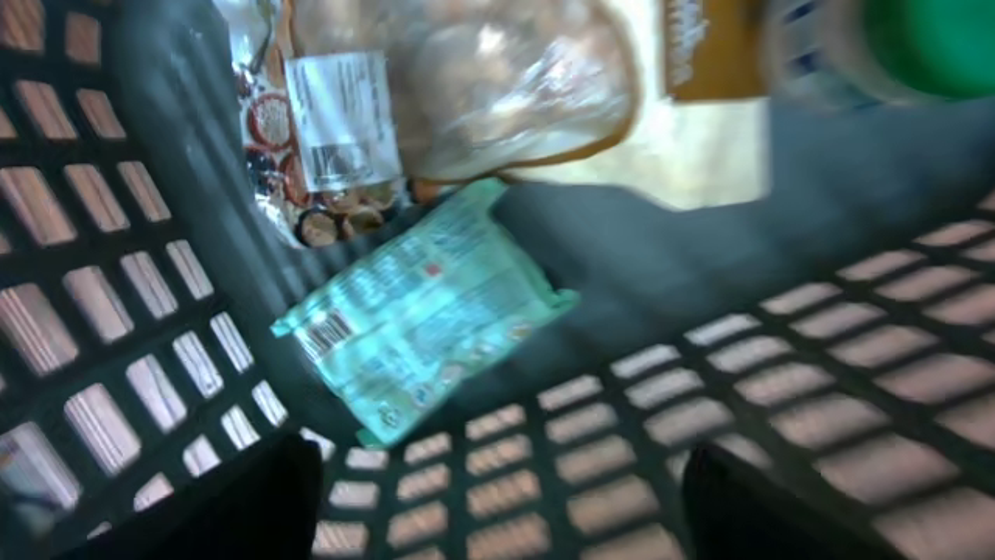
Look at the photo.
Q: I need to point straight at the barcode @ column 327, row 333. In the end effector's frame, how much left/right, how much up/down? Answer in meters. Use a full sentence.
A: Move the gripper 0.076 m to the left and 0.046 m down.
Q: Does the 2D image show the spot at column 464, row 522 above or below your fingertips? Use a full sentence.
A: The spot at column 464, row 522 appears below the fingertips in the 2D image.
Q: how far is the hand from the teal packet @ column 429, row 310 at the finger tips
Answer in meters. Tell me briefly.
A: About 0.125 m from the teal packet @ column 429, row 310.
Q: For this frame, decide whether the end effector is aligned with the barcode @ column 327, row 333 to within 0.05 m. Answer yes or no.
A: no
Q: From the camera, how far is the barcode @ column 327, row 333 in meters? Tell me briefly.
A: That's 0.223 m.
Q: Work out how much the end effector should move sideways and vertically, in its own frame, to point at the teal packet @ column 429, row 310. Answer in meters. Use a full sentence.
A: It's 0.029 m to the left and 0.034 m down in the gripper's frame.
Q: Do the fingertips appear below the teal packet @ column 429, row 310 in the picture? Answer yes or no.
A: Yes.
